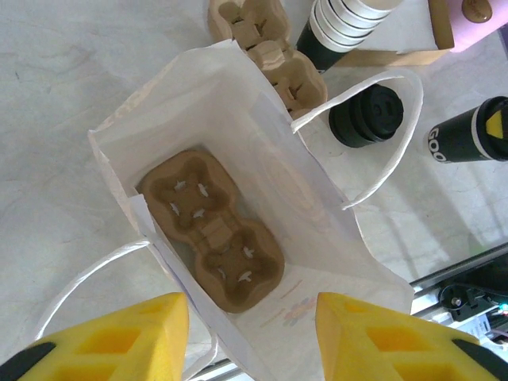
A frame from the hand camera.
[INFO] sideways offset of the bag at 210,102 from fingertips: Left: 3.4 centimetres
[INFO] the bag vertical displacement from TCP boresight, wrist camera: Up: 2.3 centimetres
[INFO] the brown cup carrier at 189,192 offset from gripper (L/R): Left: 8.5 centimetres
[INFO] the brown cup carrier at 189,192 ahead of fingertips along the tool axis: 32.9 centimetres
